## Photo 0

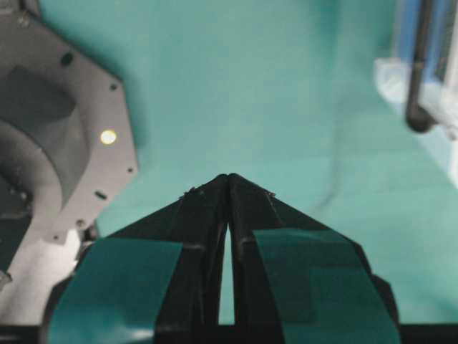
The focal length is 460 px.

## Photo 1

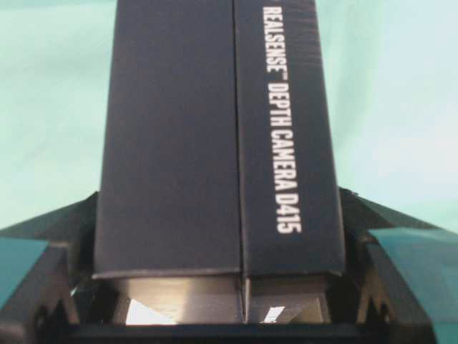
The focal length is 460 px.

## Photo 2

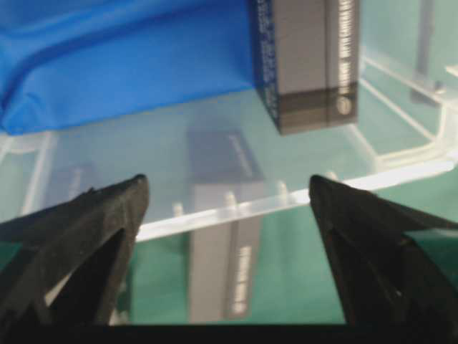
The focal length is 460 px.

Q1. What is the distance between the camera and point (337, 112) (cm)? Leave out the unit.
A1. 29.0

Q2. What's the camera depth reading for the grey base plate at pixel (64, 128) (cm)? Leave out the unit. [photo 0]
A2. 37.5

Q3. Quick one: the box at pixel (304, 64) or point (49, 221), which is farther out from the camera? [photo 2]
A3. box at pixel (304, 64)

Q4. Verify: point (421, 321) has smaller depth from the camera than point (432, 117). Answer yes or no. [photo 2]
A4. Yes

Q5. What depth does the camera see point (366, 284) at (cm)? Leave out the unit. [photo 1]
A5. 9.8

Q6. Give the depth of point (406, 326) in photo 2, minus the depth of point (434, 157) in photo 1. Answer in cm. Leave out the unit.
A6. -25.4

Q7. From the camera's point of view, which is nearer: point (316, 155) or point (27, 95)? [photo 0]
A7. point (27, 95)

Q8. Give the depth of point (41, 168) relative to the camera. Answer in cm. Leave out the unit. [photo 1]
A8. 29.3

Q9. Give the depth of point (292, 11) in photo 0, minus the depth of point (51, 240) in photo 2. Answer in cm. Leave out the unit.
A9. 25.8

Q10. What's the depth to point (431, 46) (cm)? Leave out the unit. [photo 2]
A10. 28.7

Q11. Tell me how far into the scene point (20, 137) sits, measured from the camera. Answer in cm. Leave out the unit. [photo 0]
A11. 32.4

